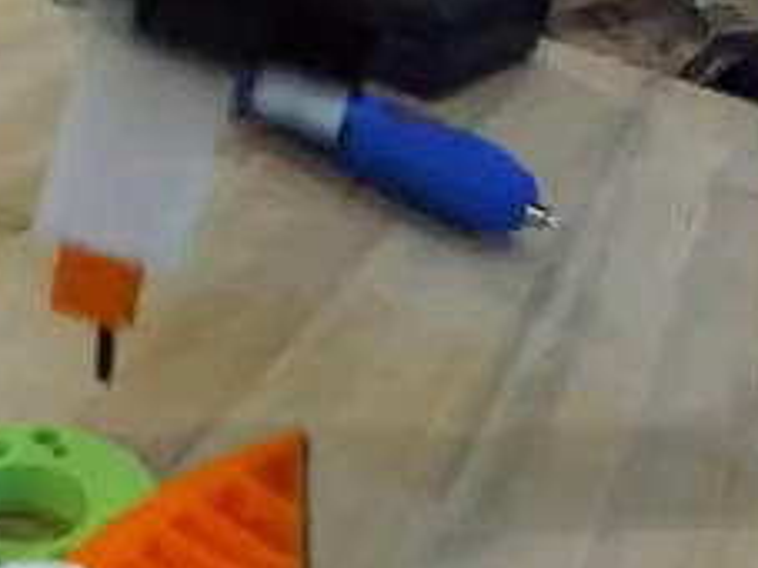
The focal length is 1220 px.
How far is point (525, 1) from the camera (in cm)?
85.4
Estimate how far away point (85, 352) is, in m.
0.490
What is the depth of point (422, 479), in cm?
46.3
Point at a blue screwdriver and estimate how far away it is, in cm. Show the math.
Pixel: (422, 158)
Opposite edges: (382, 191), (416, 115)
Size in the image = √((416 - 382)² + (191 - 115)²) = 83 px
Actual size ≈ 4.3 cm
Distance = focal length · actual size / size in the image = 1220 · 4.3 / 83 = 63.2 cm
